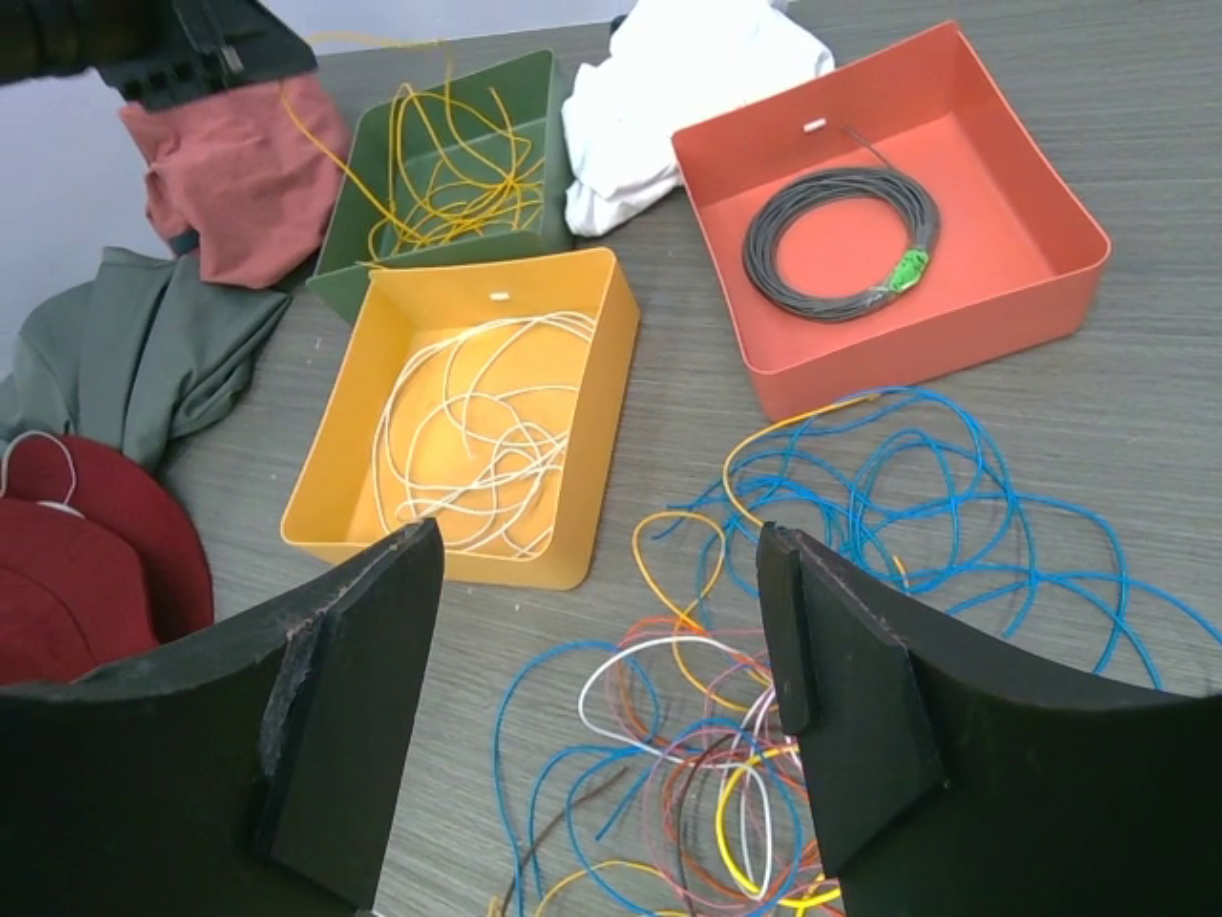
(1) If the grey cloth located at 134,346 were picked up and set down at the yellow tray located at 606,411, which way would it have moved across the image: left or right?
Solution: right
(2) Taking the yellow tray located at 606,411 as the reference point, is the orange tray located at 917,365 to the right or to the left in the picture?
Solution: right
(3) Is the orange tray located at 917,365 narrower than 0.1 metres or not? (Y/N)
Solution: N
(4) To bring the black coil to the grey cloth located at 134,346, is the motion to the right or to the left in the image?
Solution: left
(5) Image-space vertical direction needed to move the yellow tray located at 606,411 onto the black coil: up or down?
Solution: up
(6) Depth relative to the camera, the orange tray located at 917,365 vs the grey cloth located at 134,346: closer or farther?
Solution: closer
